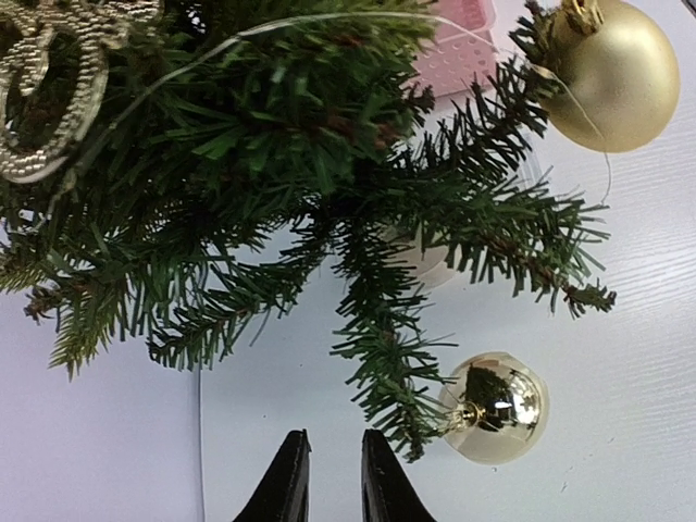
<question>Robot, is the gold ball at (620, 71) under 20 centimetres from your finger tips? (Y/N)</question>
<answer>Y.</answer>
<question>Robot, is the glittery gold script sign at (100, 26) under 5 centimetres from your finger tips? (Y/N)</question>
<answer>N.</answer>
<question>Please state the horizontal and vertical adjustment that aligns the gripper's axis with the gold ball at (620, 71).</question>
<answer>8.6 centimetres to the right, then 10.4 centimetres up.</answer>
